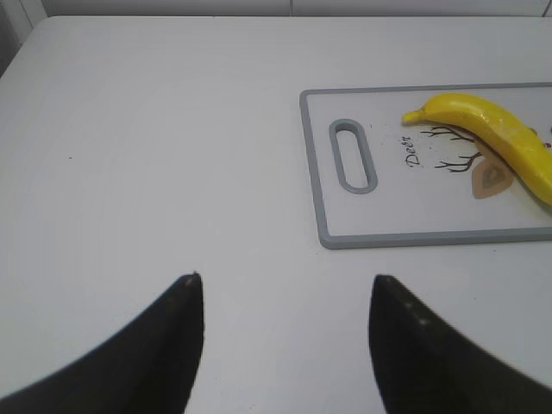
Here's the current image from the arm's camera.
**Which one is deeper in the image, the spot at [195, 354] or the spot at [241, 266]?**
spot at [241, 266]

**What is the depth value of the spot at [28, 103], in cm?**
52.7

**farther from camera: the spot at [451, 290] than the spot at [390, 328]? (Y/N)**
Y.

